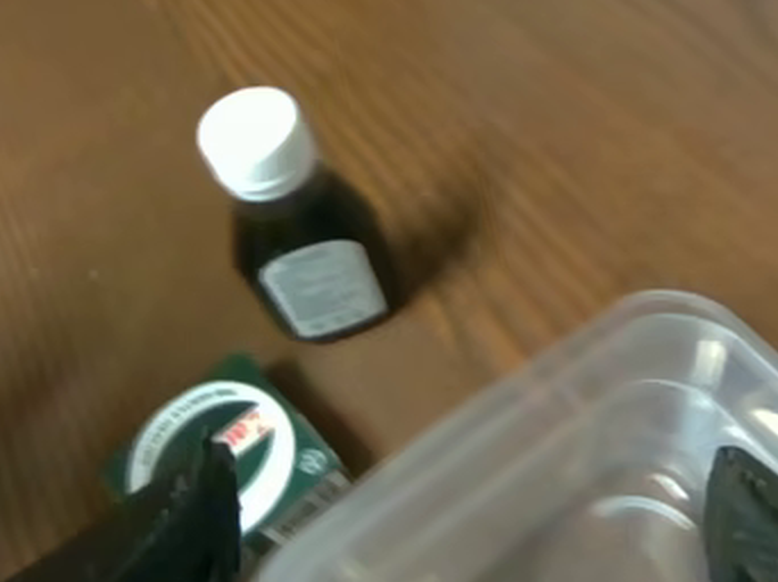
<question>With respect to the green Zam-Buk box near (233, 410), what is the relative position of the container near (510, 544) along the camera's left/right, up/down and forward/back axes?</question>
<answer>Right by 9.6 centimetres, down by 4.3 centimetres and back by 0.9 centimetres.</answer>
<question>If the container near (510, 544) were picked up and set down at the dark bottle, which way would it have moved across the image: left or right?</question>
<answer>Left.</answer>
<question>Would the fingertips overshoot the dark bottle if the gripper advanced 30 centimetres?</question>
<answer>Yes.</answer>
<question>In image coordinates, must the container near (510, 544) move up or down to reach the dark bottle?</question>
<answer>Up.</answer>
